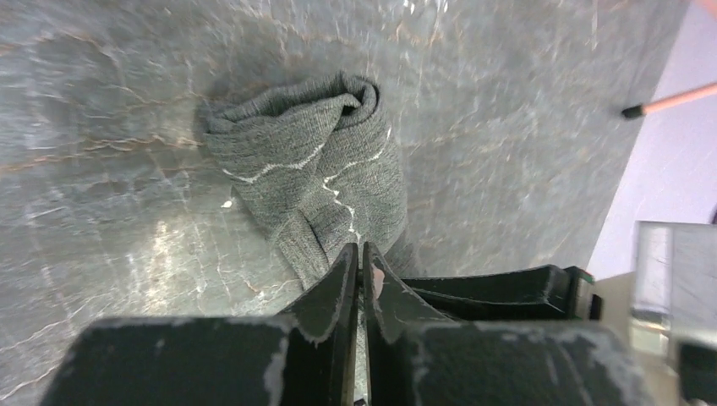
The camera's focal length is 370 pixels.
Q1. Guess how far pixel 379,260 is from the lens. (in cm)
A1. 11.9

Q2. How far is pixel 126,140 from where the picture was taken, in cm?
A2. 13.8

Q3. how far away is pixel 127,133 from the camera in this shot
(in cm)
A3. 13.8

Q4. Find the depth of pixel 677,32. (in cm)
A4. 62.3

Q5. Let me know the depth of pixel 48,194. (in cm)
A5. 12.8

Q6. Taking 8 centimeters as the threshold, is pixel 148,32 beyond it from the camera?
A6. Yes.

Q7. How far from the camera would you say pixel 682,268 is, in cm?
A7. 11.1

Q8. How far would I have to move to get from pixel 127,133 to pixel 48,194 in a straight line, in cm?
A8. 3.3

